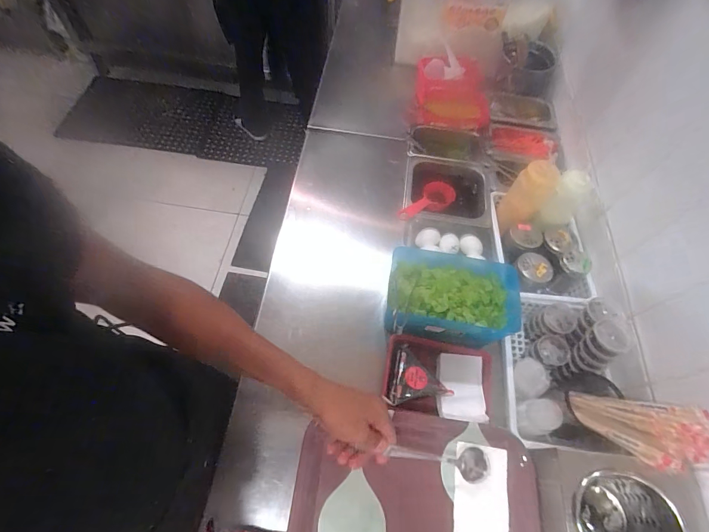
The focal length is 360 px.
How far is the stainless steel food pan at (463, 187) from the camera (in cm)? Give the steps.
Edges: (404, 184), (488, 196)
Physical size ≈ 18.3 cm
Apparent size = √((488 - 404)² + (196 - 184)²) = 85 px
Distance = focal length · physical size / apparent size = 360 · 18.3 / 85 = 77.5 cm
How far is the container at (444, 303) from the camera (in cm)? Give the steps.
Edges: (388, 289), (521, 308)
Physical size ≈ 23.7 cm
Apparent size = √((521 - 388)² + (308 - 289)²) = 134 px
Distance = focal length · physical size / apparent size = 360 · 23.7 / 134 = 63.7 cm
